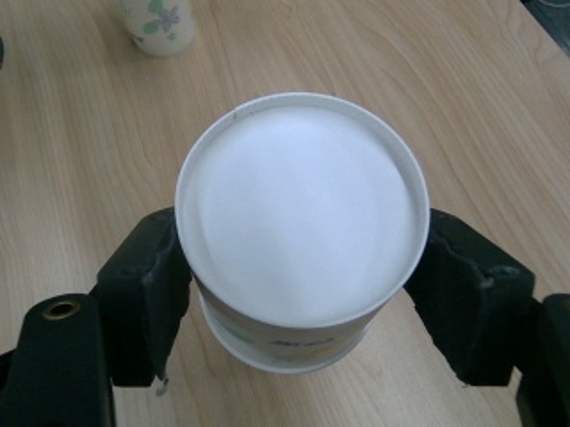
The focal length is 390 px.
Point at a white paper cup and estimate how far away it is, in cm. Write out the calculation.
Pixel: (303, 212)
Edge pixels: (190, 265), (424, 189)
Span in pixels = sqrt((424 - 190)^2 + (265 - 189)^2) = 246 px
True span ≈ 5.2 cm
Depth = focal length * true span / span in pixels = 390 * 5.2 / 246 = 8.2 cm
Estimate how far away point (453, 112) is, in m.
0.297
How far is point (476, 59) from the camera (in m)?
0.314
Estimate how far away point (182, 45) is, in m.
0.326
